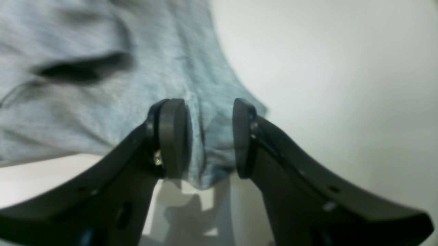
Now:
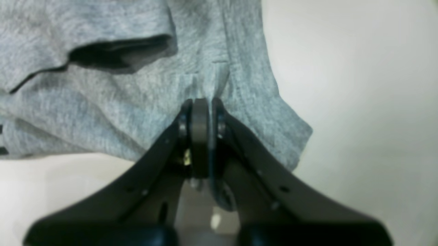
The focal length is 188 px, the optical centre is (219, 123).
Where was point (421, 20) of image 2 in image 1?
[357, 12]
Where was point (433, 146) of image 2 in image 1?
[389, 124]
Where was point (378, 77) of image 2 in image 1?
[324, 66]
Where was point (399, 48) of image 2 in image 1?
[340, 39]
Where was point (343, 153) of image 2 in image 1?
[302, 139]
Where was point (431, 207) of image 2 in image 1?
[399, 184]
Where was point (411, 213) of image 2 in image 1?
[379, 191]
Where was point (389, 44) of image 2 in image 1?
[330, 37]
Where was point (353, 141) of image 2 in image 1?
[309, 126]
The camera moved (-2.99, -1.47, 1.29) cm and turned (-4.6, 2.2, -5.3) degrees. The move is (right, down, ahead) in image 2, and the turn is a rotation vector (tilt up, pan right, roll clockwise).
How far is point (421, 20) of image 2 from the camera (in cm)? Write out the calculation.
Same point in image 1: (357, 12)
Lens distortion: too large to triangulate
Depth: about 12.2 cm
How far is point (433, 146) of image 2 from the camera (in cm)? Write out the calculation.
Same point in image 1: (389, 124)
Lens distortion: too large to triangulate
Depth: about 12.8 cm
